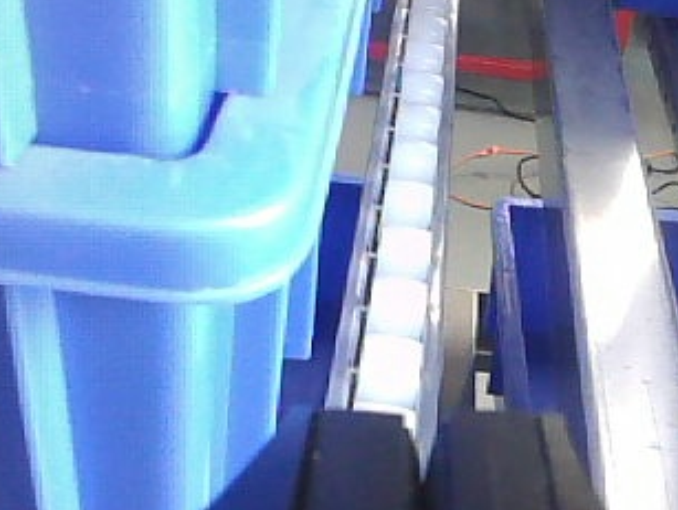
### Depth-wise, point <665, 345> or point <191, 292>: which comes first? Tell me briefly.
The nearer one is point <191, 292>.

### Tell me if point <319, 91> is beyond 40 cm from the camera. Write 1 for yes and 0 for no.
0

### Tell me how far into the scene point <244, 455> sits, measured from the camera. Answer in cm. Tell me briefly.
Somewhere near 26.9 cm.

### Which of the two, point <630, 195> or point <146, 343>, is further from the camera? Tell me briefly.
Point <630, 195> lies farther out.

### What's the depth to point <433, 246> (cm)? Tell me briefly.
I'd estimate 43.9 cm.

